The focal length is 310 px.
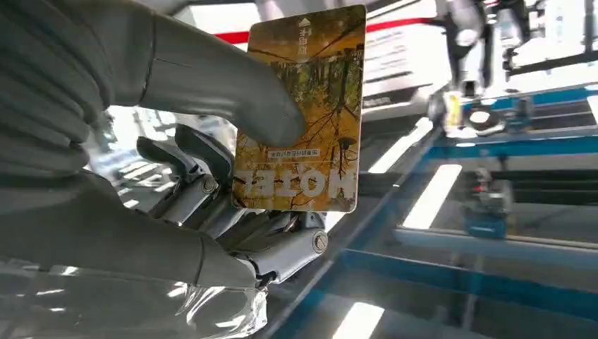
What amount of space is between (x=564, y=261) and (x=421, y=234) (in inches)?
35.58

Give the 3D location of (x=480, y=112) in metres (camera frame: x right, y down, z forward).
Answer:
(1.184, -0.388, 1.979)

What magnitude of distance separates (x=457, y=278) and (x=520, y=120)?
2581mm

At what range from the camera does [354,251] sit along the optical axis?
2.609 metres

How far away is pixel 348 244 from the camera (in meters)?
2.707

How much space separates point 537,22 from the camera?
10.482 feet

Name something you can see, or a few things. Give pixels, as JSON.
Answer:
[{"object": "card", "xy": [327, 113]}]

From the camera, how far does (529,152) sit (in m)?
3.571

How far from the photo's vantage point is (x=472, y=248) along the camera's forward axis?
228.2cm

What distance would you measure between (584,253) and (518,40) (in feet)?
7.905

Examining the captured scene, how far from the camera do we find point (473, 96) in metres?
1.696

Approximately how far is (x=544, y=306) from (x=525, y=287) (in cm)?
13.5

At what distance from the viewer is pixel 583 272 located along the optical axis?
6.226 feet

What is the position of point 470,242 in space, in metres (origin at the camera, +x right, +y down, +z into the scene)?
(1.285, 0.531, 2.282)

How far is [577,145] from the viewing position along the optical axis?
10.663 ft
